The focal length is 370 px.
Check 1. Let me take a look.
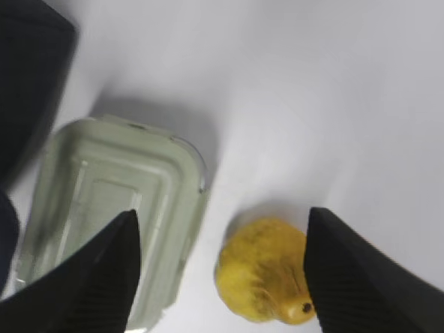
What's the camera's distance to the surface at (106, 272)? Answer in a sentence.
I'd estimate 9.1 centimeters.

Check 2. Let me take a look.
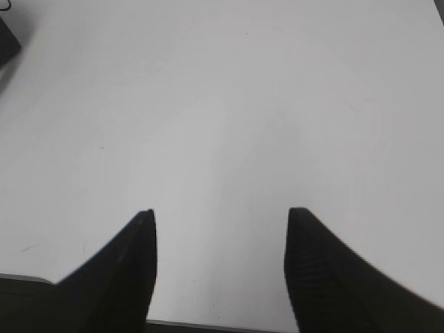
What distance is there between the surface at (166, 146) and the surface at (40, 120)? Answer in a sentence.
That's roughly 15.3 centimeters.

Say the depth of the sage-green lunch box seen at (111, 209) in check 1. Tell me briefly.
Estimated at 23.2 centimeters.

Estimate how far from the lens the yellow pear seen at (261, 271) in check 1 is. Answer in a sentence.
The camera is 23.7 centimeters from the yellow pear seen at (261, 271) in check 1.

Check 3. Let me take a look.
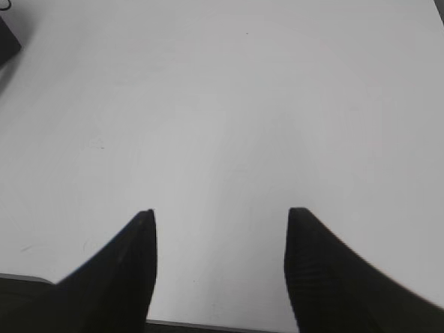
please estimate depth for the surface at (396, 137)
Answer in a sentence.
It's about 41.9 centimeters away.

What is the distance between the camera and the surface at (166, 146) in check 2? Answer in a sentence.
That's 41.2 centimeters.

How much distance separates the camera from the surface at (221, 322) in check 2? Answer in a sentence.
The camera is 31.5 centimeters from the surface at (221, 322) in check 2.

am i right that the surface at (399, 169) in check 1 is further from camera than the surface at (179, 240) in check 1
yes

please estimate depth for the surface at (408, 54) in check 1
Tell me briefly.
Close to 27.1 centimeters.

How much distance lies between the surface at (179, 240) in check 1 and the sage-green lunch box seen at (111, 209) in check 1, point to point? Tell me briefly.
approx 4.7 centimeters

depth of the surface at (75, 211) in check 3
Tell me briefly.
About 36.8 centimeters.

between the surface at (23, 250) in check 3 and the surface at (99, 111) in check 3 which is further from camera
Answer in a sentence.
The surface at (99, 111) in check 3 is deeper.

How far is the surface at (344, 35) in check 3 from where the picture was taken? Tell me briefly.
Close to 51.8 centimeters.

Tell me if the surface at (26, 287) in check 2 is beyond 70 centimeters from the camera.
no

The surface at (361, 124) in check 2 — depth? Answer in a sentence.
I'd say 42.9 centimeters.

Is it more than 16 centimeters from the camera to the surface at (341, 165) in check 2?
yes

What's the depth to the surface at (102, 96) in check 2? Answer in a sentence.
It's roughly 45.3 centimeters from the lens.

